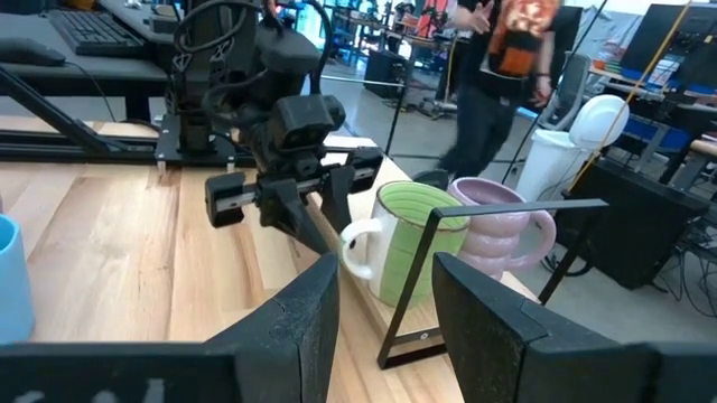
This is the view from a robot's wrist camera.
gripper nearer the lilac mug at pixel x=496, y=228 vs the blue mug at pixel x=16, y=296 ... lilac mug
